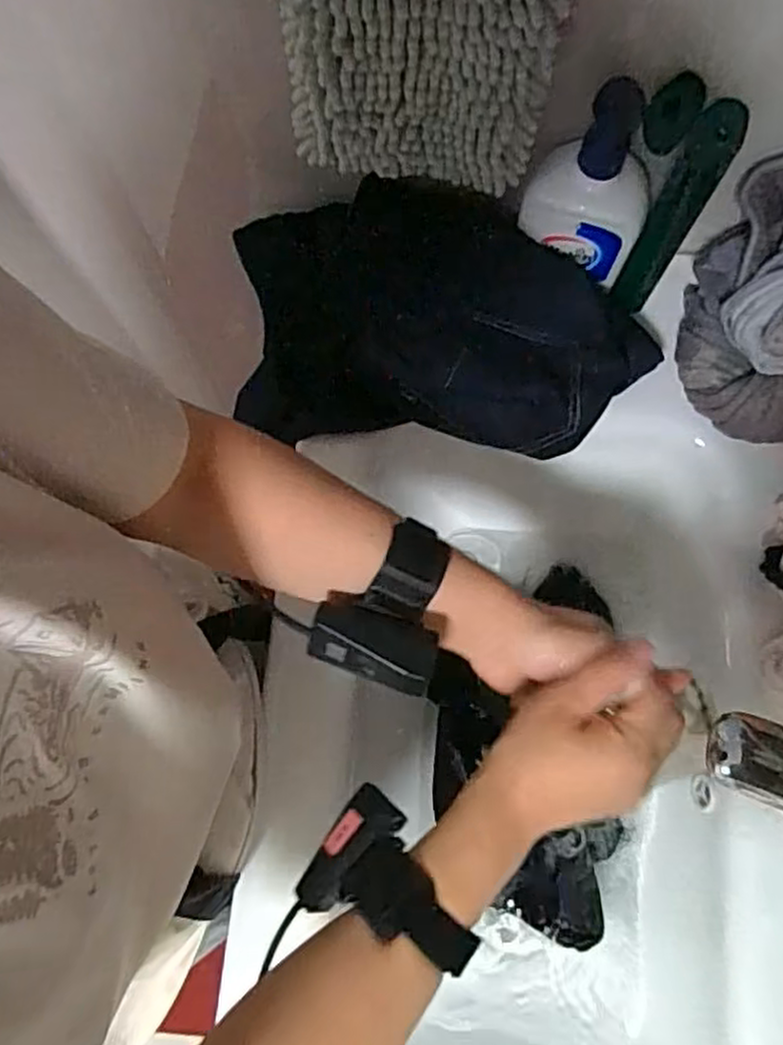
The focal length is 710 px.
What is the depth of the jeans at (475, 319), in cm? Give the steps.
Endpoints: (262, 319), (660, 346)
Actual size ≈ 35.3 cm
Apparent size = √((660 − 262)² + (346 − 319)²) = 399 px
Distance = focal length × actual size ÷ apparent size = 710 × 35.3 ÷ 399 = 62.8 cm
